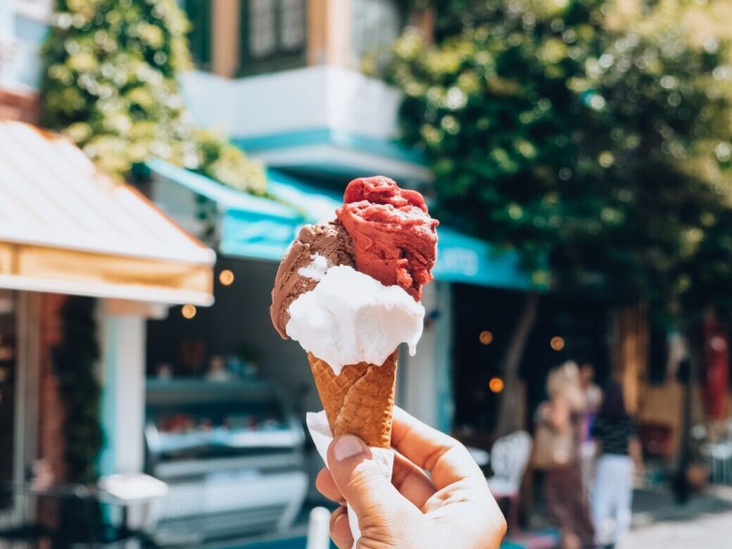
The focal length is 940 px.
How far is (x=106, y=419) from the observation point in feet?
28.1

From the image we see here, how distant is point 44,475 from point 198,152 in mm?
3190

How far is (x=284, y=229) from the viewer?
8.08m

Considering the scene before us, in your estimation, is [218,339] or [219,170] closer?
[219,170]

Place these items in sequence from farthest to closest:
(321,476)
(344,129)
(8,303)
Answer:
(344,129)
(8,303)
(321,476)

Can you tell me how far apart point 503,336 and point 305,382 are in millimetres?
3626

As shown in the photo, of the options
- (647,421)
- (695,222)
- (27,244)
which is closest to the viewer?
(27,244)

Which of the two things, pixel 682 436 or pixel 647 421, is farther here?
pixel 647 421

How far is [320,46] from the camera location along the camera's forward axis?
10181 millimetres

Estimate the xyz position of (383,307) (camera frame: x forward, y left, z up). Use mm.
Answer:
(2318, -43, -83)

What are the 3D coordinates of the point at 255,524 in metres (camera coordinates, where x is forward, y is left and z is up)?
(9.72, 1.15, -2.60)

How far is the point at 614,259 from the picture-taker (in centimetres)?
1168

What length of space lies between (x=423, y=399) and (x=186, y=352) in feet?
9.95

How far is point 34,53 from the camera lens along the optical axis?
27.4 ft

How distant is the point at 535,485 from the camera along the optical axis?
49.3 feet

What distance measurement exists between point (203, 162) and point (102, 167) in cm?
113

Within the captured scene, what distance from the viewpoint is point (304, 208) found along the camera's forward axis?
8603mm

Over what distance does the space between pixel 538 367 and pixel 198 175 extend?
7.85m

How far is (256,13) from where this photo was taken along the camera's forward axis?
1085cm

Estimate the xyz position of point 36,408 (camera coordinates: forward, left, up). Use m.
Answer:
(8.39, 2.95, -1.20)

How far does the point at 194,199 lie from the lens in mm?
8348

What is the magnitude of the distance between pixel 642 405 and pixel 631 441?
25.7 feet

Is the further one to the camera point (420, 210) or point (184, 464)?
point (184, 464)
